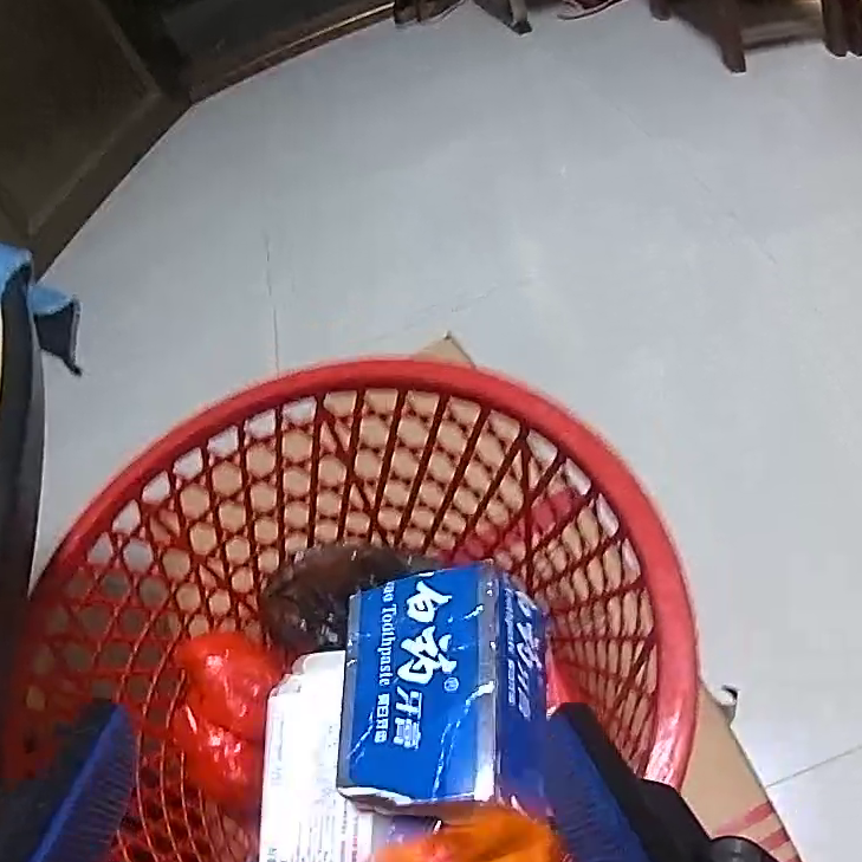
I need the width of the blue toothpaste box near (438, 684).
=> A gripper closing on the blue toothpaste box near (438, 684) needs an opening of about 7.4 cm.
Measure the white leaflet near (306, 815) to the blue toothpaste box near (438, 684), straight line.
=> Straight-line distance, the white leaflet near (306, 815) to the blue toothpaste box near (438, 684): 7.2 cm.
distance from camera to the white leaflet near (306, 815)?
=> Measured from the camera, the white leaflet near (306, 815) is 25.7 cm away.
